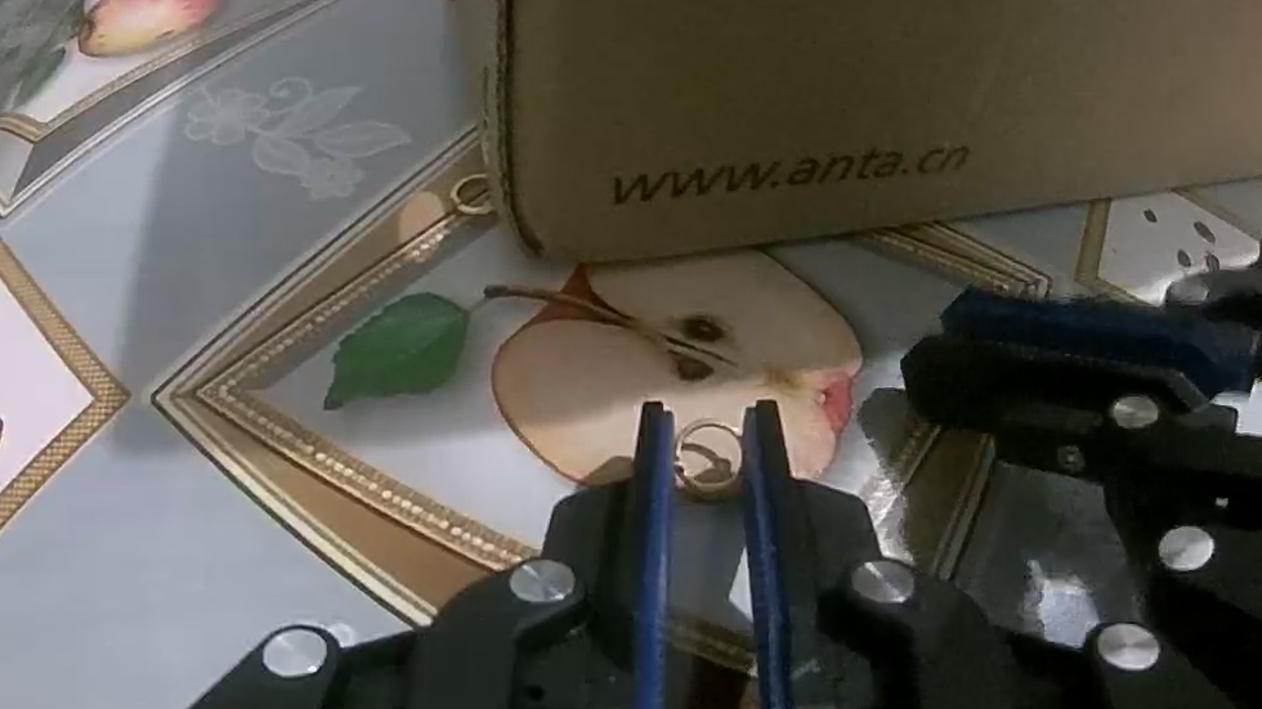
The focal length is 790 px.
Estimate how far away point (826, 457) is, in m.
0.133
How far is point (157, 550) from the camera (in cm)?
9.9
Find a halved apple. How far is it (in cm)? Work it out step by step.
Pixel: (705, 337)
Endpoints: (492, 372), (861, 362)
Span in the image = sqrt((861 - 492)**2 + (372 - 362)**2) = 369 px
Physical span ~ 6.9 cm
Depth = focal length * physical span / span in the image = 790 * 6.9 / 369 = 14.8 cm
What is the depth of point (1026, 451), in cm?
12.1
